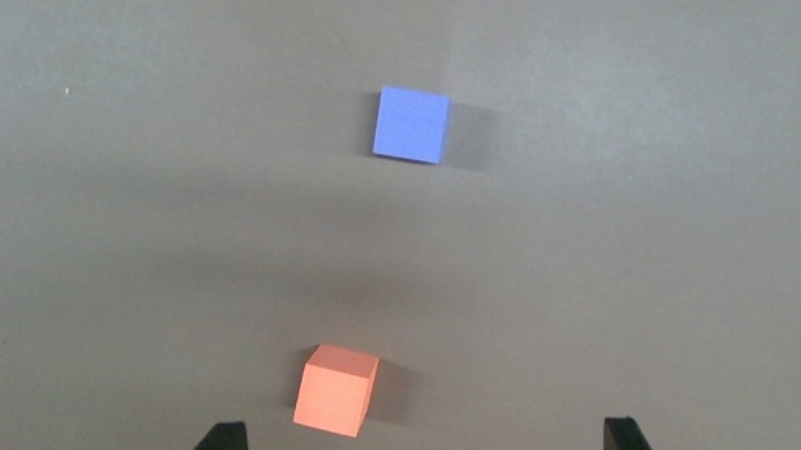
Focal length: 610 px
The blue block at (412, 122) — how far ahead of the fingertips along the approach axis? ~0.385 metres
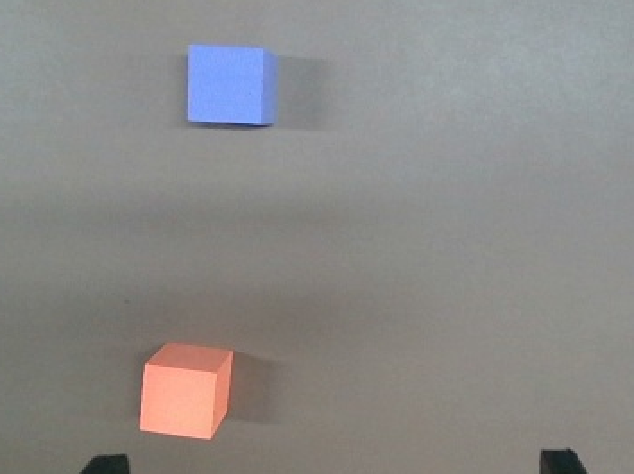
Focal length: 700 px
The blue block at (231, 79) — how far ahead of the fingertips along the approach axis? ~0.400 metres
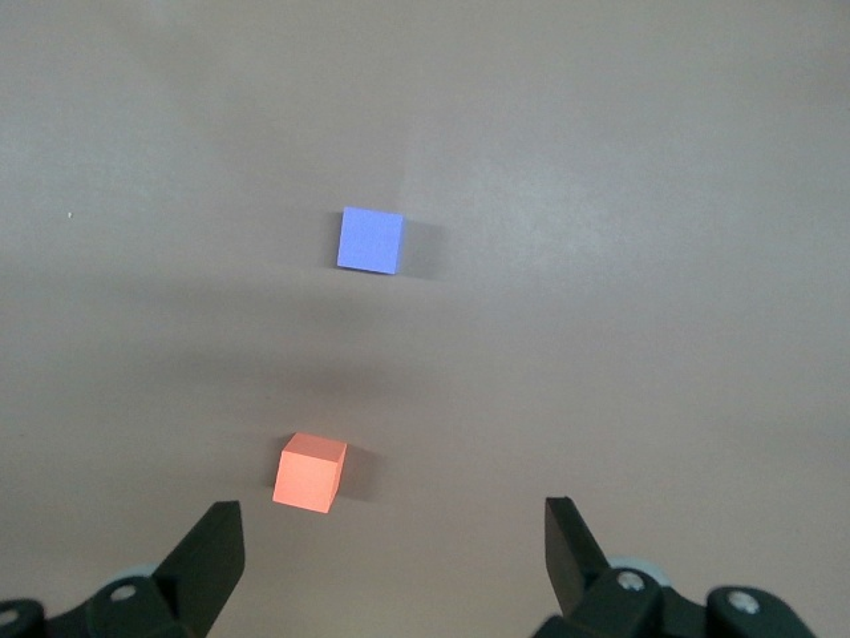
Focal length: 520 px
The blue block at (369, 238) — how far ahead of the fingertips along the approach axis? ~0.369 metres
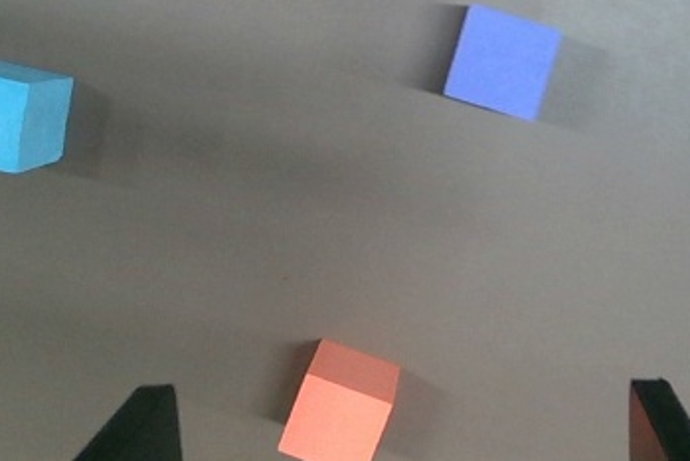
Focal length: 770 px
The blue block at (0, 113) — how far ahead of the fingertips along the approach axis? ~0.328 metres
